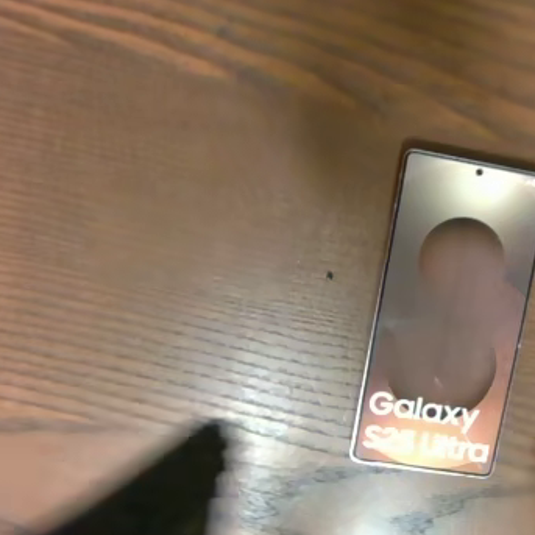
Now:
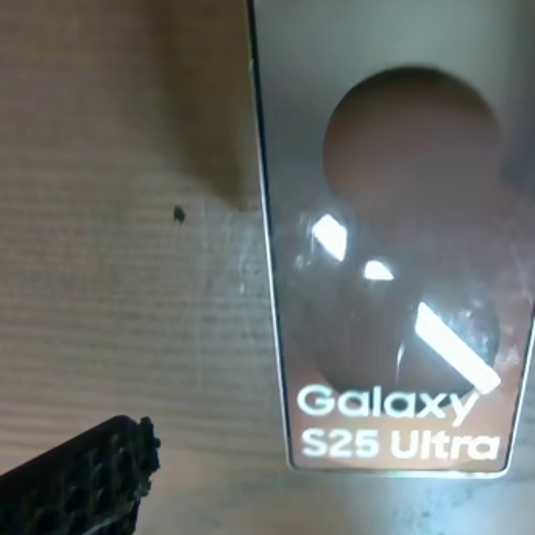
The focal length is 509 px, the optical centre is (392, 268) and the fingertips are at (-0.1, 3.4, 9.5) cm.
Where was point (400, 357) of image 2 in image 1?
[437, 379]
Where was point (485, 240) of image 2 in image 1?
[493, 311]
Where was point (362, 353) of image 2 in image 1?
[416, 373]
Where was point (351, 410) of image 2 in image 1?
[401, 413]
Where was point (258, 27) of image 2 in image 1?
[403, 189]
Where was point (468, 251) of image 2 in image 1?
[483, 316]
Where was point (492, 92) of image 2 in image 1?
[502, 235]
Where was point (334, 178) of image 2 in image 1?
[424, 270]
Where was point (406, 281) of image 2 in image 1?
[448, 331]
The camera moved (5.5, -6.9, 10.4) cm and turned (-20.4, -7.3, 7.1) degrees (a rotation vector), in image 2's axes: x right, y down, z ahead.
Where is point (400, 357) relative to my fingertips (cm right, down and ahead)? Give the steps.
Same point in image 1: (437, 379)
Lens distortion: small
Corrected for the turn = (437, 379) rotated by (20.4, 7.3, -7.1) degrees = (505, 186)
Parallax in y = 186 - 357 = -171 px
Pixels from centre = 186 - 268 = -82 px
Depth = (focal length · move down - pixels from centre · move ahead) / parallax = (509 · (-6.9) - (-82) · 10.4) / (-171) = (-3512.1 - (-852.8)) / (-171) = -2659.3 / (-171) = 15.6 cm
Right of the camera = (x - centre x) · depth / focal length = (400 - 392) · 15.6 / 509 = 0.2 cm
Down from the camera = (y - centre y) · depth / focal length = (357 - 268) · 15.6 / 509 = 2.7 cm
Offset = (right, down, depth) - fingertips = (0.2, 2.7, 15.6) - (-0.1, 3.4, 9.5) = (0.3, -0.7, 6.1) cm
Would the fingertips close on that exact spot? no
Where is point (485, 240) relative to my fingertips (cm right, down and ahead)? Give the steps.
Same point in image 1: (493, 311)
Lens distortion: small
Corrected for the turn = (493, 311) rotated by (20.4, 7.3, -7.1) degrees = (562, 106)
Parallax in y = 106 - 240 = -134 px
Pixels from centre = 106 - 268 = -162 px
Depth = (focal length · move down - pixels from centre · move ahead) / parallax = (509 · (-6.9) - (-162) · 10.4) / (-134) = (-3512.1 - (-1684.8)) / (-134) = -1827.3 / (-134) = 13.6 cm
Right of the camera = (x - centre x) · depth / focal length = (485 - 392) · 13.6 / 509 = 2.5 cm
Down from the camera = (y - centre y) · depth / focal length = (240 - 268) · 13.6 / 509 = -0.7 cm
Offset = (right, down, depth) - fingertips = (2.5, -0.7, 13.6) - (-0.1, 3.4, 9.5) = (2.6, -4.1, 4.1) cm
Would the fingertips close on that exact spot? no
